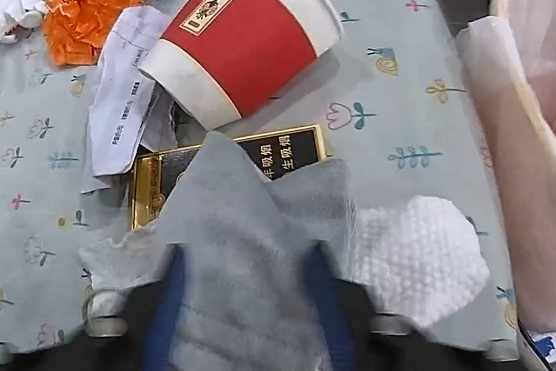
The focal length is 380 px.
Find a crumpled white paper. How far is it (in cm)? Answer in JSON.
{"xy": [123, 92], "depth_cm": 18.8}
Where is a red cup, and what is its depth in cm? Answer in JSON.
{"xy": [246, 37], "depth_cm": 16.8}
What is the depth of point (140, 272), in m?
0.15
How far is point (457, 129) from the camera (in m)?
0.16
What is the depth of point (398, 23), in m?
0.20
